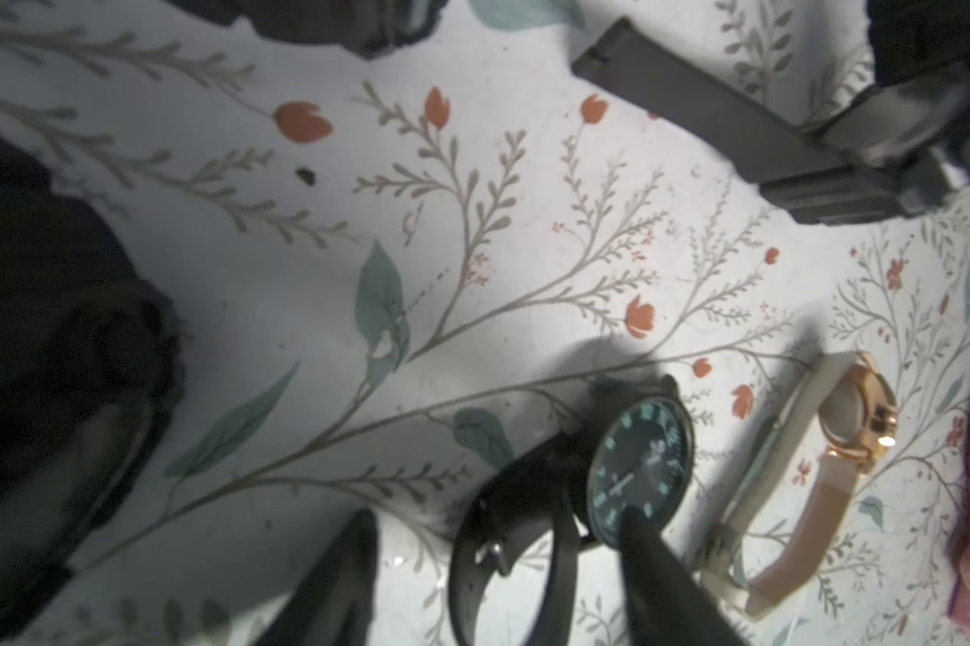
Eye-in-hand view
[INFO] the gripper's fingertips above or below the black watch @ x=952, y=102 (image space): Below
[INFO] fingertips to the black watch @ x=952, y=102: Right 0.112m; up 0.077m; forward 0.050m
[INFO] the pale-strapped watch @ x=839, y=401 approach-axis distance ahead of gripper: 0.056m
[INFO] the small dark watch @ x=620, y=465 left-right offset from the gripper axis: Right 0.033m
